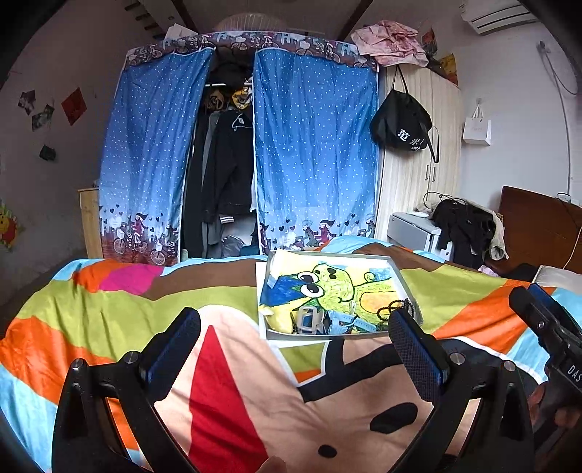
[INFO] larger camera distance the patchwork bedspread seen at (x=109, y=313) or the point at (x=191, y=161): the point at (x=191, y=161)
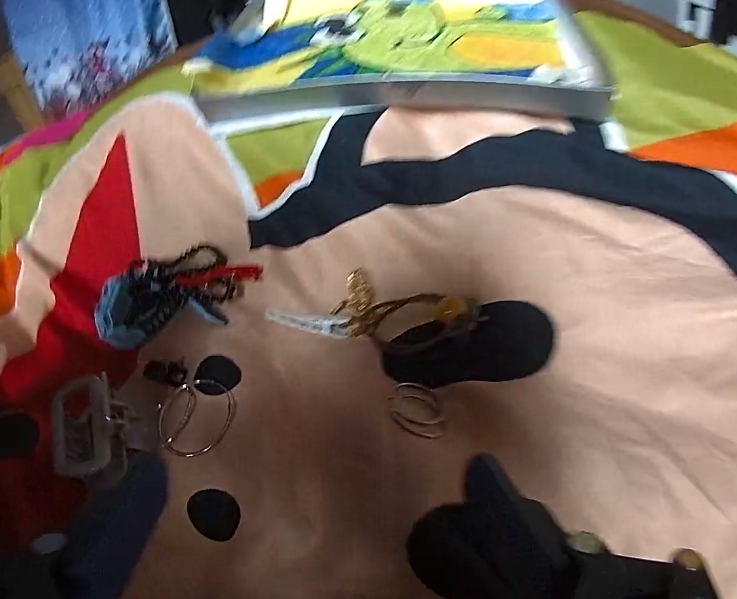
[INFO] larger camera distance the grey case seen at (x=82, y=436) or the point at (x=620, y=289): the point at (x=620, y=289)
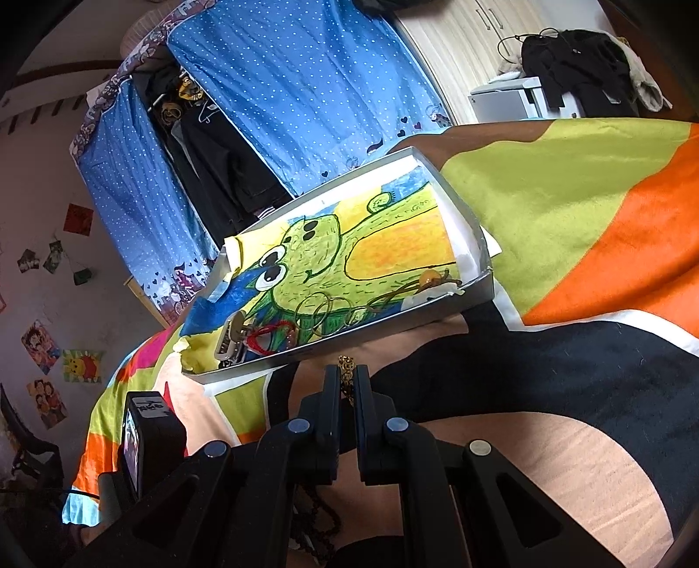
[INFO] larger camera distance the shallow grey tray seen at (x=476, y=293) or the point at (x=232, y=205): the point at (x=232, y=205)
